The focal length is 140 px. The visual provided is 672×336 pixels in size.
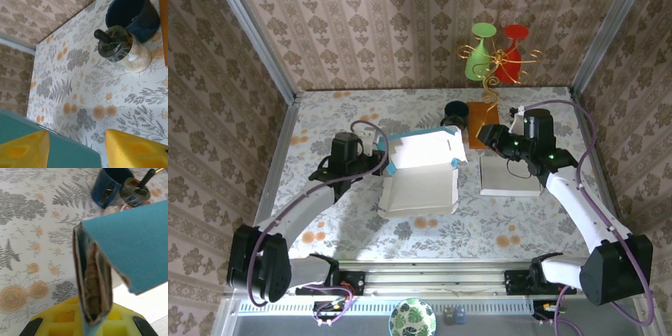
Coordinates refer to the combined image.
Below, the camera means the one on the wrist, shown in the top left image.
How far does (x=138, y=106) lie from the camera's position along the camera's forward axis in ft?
1.006

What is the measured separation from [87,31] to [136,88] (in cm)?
28.6

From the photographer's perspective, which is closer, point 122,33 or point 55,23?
point 122,33

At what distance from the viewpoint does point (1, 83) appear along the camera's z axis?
0.732m

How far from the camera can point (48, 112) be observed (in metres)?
0.572

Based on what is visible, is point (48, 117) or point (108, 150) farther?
point (48, 117)

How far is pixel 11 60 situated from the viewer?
0.784 metres

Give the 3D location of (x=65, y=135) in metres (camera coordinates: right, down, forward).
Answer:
(-0.063, 0.177, 0.461)

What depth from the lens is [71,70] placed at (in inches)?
20.07

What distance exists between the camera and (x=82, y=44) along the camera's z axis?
1.627 ft

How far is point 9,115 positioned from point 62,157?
73mm

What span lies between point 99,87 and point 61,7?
1.235 feet

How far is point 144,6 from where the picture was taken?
0.247 meters

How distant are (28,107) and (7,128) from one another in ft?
2.127

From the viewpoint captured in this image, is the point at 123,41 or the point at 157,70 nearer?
the point at 123,41

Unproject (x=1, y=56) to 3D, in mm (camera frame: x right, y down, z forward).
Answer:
(-471, -159, 749)

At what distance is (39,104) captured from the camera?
2.106 feet
